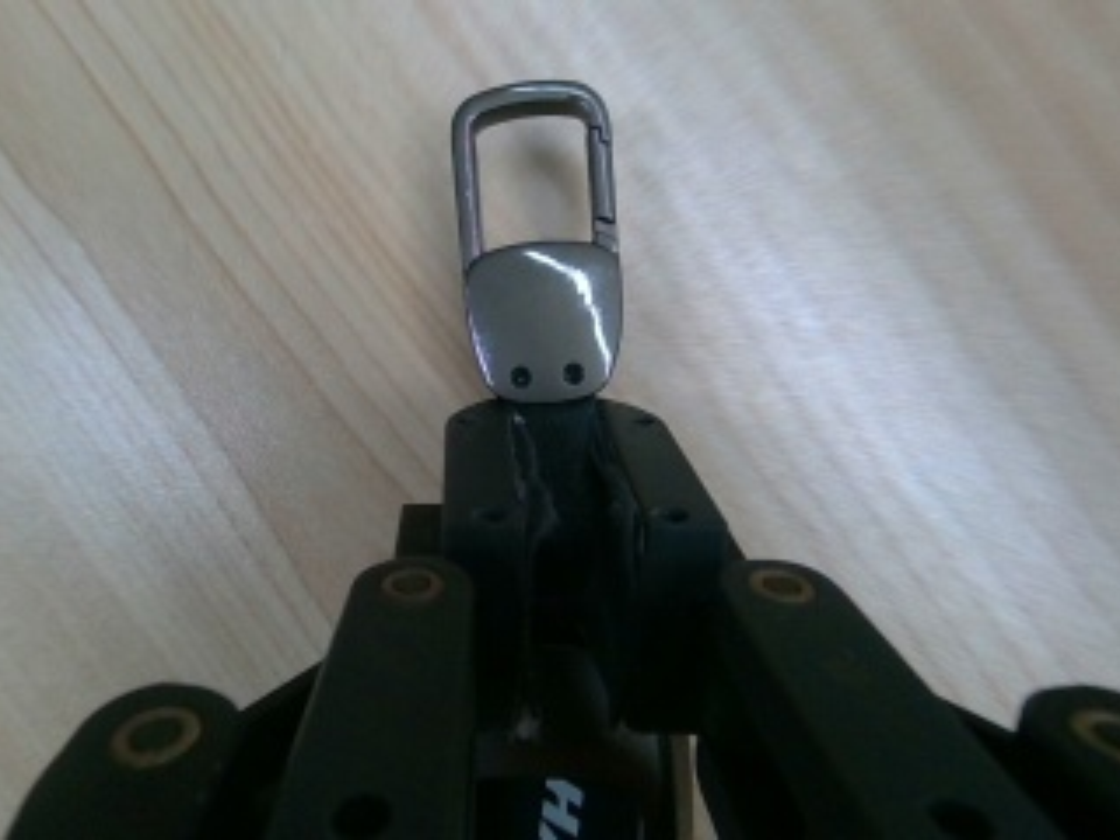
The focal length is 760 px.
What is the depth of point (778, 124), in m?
0.115
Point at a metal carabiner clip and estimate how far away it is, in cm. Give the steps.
Position in the image: (540, 285)
Endpoints: (527, 86), (551, 400)
Size in the image = √((551 − 527)² + (400 − 86)²) = 315 px
True size ≈ 3.6 cm
Distance from the camera = focal length × true size / size in the image = 760 × 3.6 / 315 = 8.7 cm
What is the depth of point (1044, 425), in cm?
11.4
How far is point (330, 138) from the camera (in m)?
0.120
